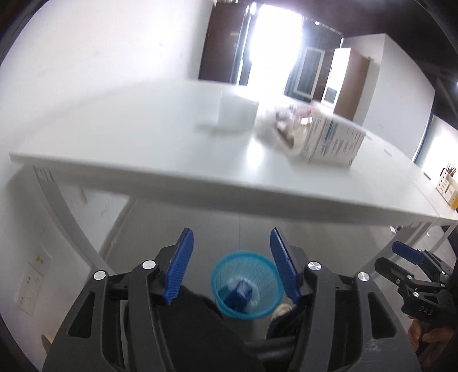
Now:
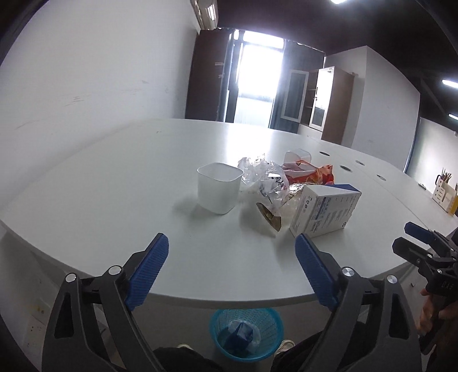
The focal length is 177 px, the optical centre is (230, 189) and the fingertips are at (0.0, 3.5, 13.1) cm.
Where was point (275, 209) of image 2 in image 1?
[289, 128]
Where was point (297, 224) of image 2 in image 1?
[308, 146]
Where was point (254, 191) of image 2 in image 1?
[269, 121]
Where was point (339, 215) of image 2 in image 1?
[346, 147]
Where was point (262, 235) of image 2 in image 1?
[276, 150]
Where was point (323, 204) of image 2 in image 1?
[331, 126]
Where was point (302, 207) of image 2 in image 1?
[312, 130]
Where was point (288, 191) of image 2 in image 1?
[299, 122]
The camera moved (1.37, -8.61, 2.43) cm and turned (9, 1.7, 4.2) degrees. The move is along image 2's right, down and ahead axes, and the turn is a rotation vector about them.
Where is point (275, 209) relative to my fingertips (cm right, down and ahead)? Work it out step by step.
Match in image 1: (289, 128)
Lens distortion: too large to triangulate
Depth by eye ~ 23.9 cm
Right of the camera ~ 6.2 cm
Down from the camera ~ 2.8 cm
Offset = (right, down, depth) - fingertips = (6.2, 2.8, 23.9) - (0.0, 3.5, 13.1) = (6.2, -0.7, 10.8) cm
Between the fingers? no
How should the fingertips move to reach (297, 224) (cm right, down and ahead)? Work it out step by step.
Match in image 1: (308, 146)
Lens distortion: too large to triangulate
Depth by eye ~ 23.5 cm
Right of the camera ~ 9.5 cm
Down from the camera ~ 5.0 cm
Offset = (right, down, depth) - fingertips = (9.5, 5.0, 23.5) - (0.0, 3.5, 13.1) = (9.5, 1.5, 10.4) cm
Between the fingers? no
